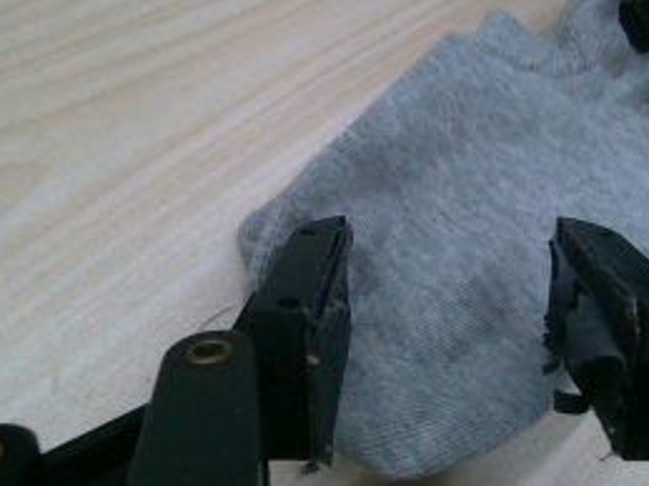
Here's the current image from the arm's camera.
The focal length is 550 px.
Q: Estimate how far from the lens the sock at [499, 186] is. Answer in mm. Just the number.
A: 115
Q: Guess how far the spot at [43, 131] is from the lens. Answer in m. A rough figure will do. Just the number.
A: 0.15
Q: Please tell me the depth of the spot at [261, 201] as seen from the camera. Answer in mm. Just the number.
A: 139
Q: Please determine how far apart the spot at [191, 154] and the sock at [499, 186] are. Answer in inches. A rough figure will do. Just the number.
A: 3
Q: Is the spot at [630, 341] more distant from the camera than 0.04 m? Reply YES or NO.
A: YES
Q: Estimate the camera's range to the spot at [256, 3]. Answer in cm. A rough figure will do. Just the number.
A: 17
